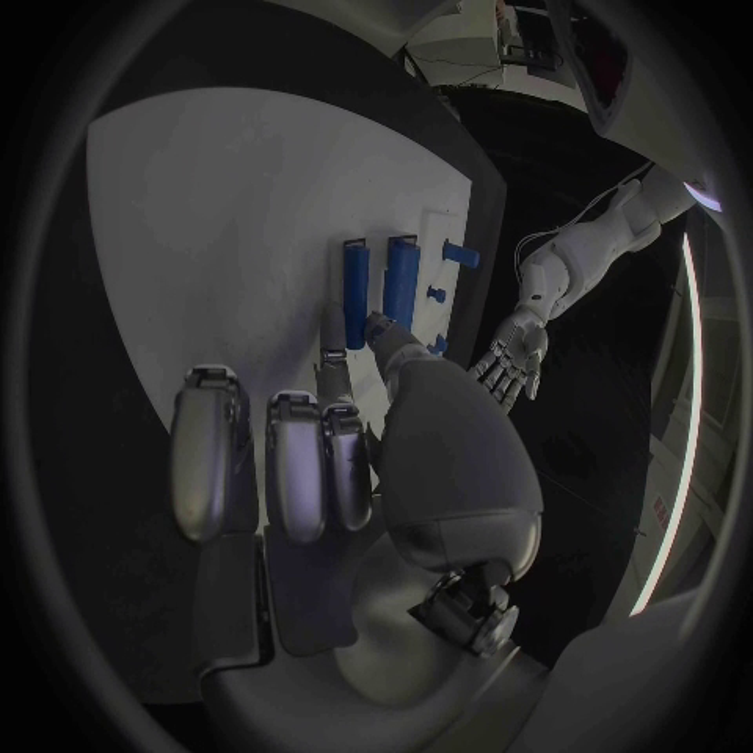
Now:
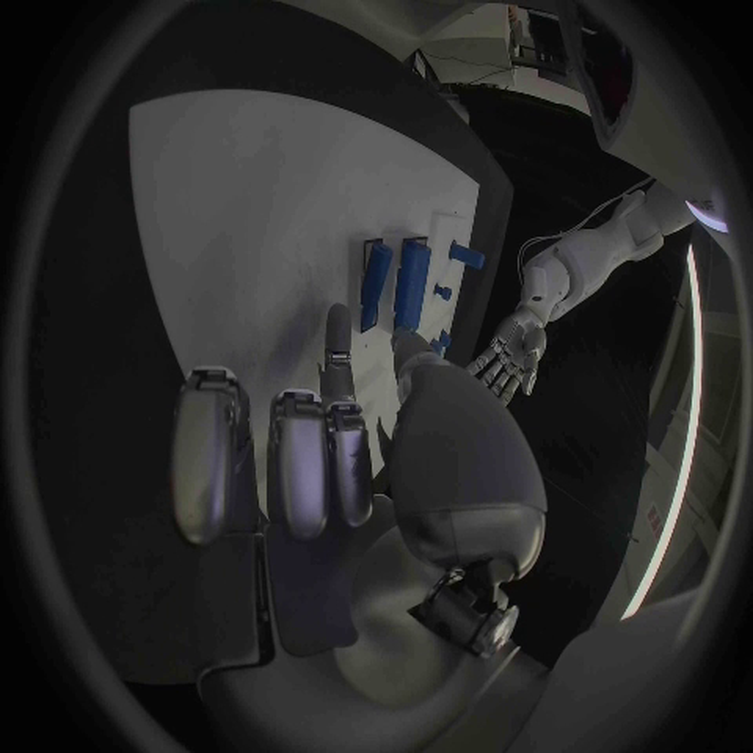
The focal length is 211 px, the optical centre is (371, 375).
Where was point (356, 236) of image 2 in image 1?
[339, 236]
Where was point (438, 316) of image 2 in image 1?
[433, 320]
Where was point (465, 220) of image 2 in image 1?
[457, 218]
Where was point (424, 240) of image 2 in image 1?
[413, 239]
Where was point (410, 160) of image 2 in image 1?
[395, 155]
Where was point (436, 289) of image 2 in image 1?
[430, 291]
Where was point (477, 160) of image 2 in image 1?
[469, 156]
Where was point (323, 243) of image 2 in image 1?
[300, 247]
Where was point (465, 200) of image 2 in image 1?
[457, 196]
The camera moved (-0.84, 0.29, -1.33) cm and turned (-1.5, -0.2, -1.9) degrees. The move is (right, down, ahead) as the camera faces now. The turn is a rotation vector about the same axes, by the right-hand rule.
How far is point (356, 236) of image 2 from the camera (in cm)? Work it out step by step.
Same point in image 1: (339, 236)
Lens distortion: too large to triangulate
Depth by eye ≈ 13.5 cm
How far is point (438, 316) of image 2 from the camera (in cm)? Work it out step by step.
Same point in image 1: (433, 320)
Lens distortion: too large to triangulate
Depth by eye ≈ 30.1 cm
